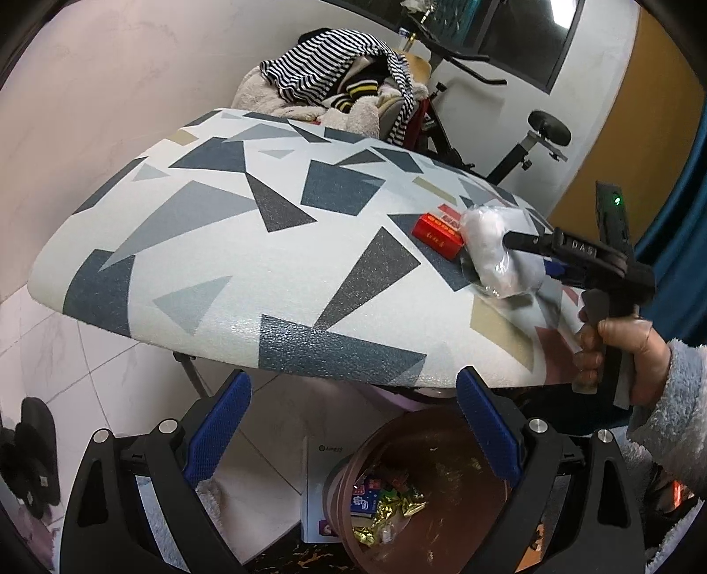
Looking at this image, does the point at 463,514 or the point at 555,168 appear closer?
the point at 463,514

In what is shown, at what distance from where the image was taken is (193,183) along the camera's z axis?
26.2 cm

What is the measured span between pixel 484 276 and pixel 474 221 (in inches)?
2.25

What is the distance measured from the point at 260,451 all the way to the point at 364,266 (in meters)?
0.515

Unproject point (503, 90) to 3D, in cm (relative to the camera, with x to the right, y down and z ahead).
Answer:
(77.4, -101.7, 96.9)

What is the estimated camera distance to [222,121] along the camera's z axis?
1.419 feet

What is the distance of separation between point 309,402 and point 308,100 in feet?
3.085

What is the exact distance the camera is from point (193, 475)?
0.054 m

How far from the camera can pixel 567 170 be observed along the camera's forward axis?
0.936 meters

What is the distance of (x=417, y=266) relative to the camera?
0.264 m

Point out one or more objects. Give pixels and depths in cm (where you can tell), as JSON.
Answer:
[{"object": "patterned table", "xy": [266, 247], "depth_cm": 22.2}, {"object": "white box", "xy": [315, 487], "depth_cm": 43.1}, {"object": "clear plastic bag", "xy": [486, 251]}, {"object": "brown bin", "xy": [443, 450], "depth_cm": 38.3}, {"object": "exercise bike", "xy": [527, 146], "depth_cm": 85.3}, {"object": "red box", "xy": [438, 236], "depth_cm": 28.8}]

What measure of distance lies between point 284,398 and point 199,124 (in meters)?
0.640

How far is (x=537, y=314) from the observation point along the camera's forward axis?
27.8 centimetres

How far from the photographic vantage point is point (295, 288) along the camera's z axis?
7.90 inches

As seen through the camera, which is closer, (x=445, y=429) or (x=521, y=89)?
(x=445, y=429)

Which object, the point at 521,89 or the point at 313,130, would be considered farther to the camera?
the point at 521,89

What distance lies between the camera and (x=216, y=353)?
6.13 inches

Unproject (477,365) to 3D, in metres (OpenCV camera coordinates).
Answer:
(0.102, 0.065, 0.202)
